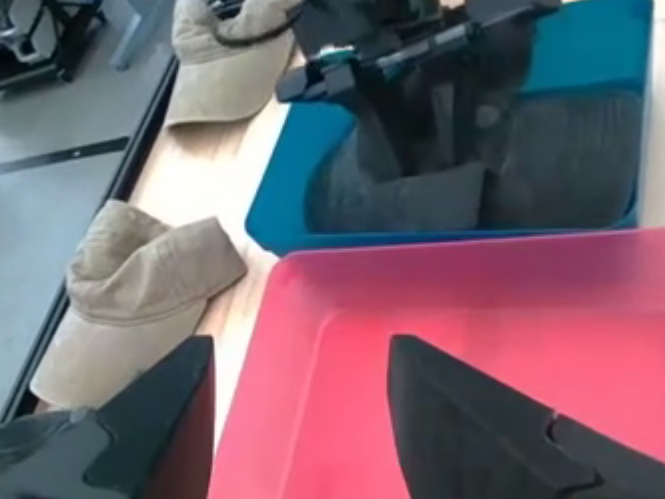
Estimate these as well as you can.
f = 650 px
farthest of the spot at pixel (315, 381) and the spot at pixel (167, 395): The spot at pixel (315, 381)
closer to camera (the spot at pixel (333, 427) vs the spot at pixel (77, 207)): The spot at pixel (333, 427)
distance from camera to the spot at pixel (525, 213): 40.2 centimeters
the spot at pixel (23, 143) depth value: 326.9 centimeters
